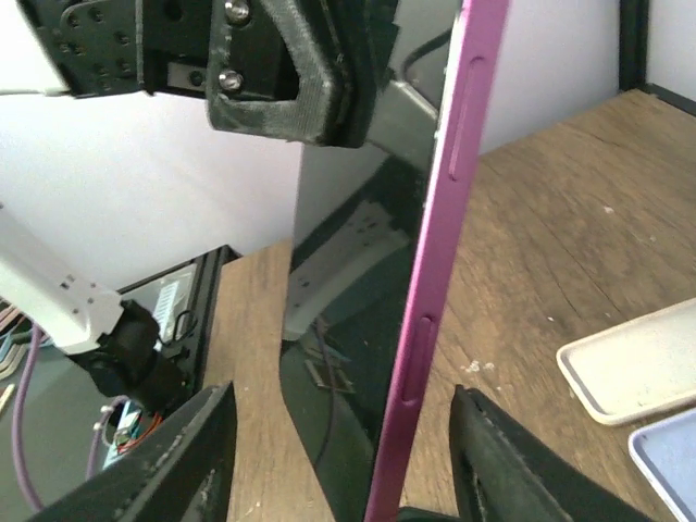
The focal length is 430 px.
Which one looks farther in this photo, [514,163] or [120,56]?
[514,163]

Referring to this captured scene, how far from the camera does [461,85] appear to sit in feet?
0.198

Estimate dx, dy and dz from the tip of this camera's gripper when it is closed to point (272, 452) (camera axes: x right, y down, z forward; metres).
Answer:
(-0.077, 0.164, 0.340)

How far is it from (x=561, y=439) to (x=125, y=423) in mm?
494

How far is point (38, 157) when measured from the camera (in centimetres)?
65.0

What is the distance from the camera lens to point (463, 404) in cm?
8.6

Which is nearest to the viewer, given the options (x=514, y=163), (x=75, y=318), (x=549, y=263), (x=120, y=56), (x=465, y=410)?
(x=465, y=410)

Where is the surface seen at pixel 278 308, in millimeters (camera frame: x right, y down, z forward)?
(-94, 66, 594)

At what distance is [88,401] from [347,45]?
692 mm

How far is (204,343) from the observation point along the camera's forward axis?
60.5cm

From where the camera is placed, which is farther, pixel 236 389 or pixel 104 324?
pixel 236 389

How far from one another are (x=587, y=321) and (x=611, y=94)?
48.7 cm

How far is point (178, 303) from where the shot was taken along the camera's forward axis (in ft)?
2.310

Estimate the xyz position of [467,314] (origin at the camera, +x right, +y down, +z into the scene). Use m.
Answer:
(0.131, 0.058, 0.459)

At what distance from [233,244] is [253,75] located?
0.682 meters

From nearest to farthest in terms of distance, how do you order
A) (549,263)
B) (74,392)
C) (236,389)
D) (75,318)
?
(75,318) → (549,263) → (236,389) → (74,392)

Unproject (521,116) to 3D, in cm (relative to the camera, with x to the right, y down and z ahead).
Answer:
(29.0, -23.8, 69.6)

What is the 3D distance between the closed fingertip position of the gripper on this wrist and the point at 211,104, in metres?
0.111

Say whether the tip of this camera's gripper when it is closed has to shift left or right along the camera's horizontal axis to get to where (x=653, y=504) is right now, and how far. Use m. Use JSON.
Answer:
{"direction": "right", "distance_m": 0.208}

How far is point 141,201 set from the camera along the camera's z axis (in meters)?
0.717

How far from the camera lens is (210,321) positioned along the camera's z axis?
63.9 cm

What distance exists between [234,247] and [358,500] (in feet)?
2.427

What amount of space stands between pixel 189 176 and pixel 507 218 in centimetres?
49.6

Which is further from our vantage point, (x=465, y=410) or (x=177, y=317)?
(x=177, y=317)

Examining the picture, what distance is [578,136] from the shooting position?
593 mm

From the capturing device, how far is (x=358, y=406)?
3.56 inches

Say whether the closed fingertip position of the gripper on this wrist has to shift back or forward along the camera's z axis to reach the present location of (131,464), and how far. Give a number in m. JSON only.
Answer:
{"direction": "back", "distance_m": 0.035}
